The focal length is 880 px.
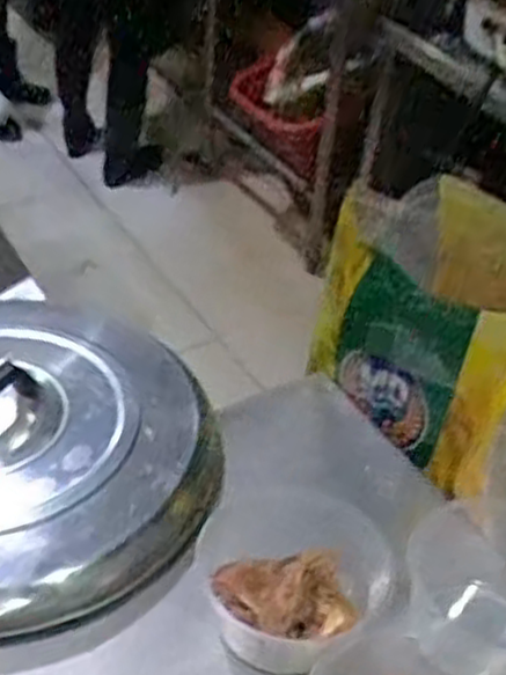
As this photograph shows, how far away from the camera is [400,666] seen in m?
0.681

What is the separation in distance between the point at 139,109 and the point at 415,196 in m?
1.861

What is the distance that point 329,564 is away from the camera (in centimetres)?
67.6

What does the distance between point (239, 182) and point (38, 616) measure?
6.794ft

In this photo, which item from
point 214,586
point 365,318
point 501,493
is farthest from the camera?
point 365,318

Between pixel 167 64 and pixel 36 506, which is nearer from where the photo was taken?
pixel 36 506

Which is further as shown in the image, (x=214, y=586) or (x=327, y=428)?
(x=327, y=428)

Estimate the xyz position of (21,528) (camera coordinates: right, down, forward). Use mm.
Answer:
(-193, 157, 708)

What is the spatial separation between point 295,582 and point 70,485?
0.706 feet

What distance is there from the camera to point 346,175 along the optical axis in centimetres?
209.5

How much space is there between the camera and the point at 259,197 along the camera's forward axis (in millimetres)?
2620

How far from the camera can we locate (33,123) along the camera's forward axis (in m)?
2.763

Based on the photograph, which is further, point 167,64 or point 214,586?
point 167,64

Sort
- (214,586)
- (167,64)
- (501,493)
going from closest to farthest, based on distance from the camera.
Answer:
(214,586) → (501,493) → (167,64)

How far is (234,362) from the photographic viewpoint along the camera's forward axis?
2111 mm

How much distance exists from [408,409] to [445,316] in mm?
115

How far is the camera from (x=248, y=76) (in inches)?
85.94

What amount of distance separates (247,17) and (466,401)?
4.379 ft

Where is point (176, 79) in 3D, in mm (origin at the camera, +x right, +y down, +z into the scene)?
(-227, -701, 2658)

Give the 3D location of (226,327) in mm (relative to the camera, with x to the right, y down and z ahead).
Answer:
(-66, -19, 2133)

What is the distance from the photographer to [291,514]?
685 millimetres

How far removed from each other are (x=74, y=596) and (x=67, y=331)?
315mm

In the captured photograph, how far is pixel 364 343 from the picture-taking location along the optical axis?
2.834ft
